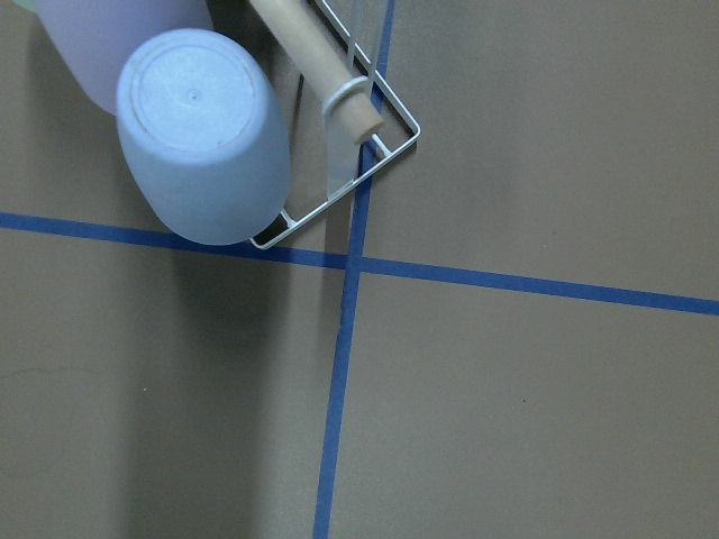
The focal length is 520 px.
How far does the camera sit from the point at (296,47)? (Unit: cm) 17.9 cm
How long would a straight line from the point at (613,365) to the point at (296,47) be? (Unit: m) 0.303 m
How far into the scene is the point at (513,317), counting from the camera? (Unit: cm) 35.6 cm
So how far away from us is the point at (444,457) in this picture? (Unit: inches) 13.8 in
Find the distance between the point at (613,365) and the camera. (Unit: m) 0.358 m
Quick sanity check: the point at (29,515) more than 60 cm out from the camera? no
